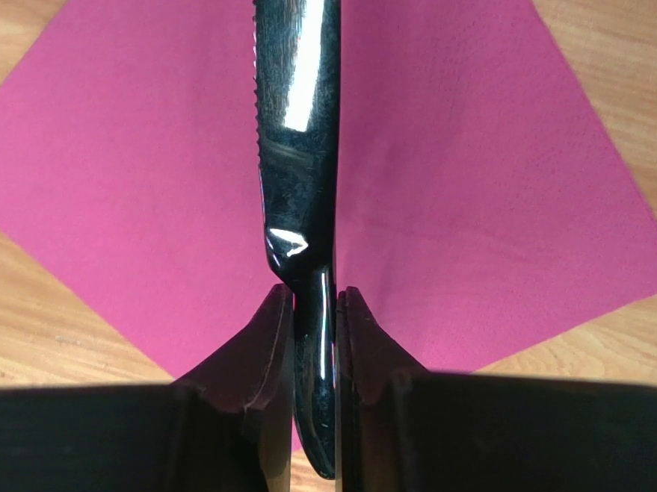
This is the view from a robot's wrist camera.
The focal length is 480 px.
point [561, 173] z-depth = 15.9 centimeters
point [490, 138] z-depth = 15.6 centimeters
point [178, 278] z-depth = 19.7 centimeters
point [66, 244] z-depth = 19.3 centimeters
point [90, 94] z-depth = 16.1 centimeters
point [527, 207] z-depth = 16.7 centimeters
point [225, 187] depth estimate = 17.4 centimeters
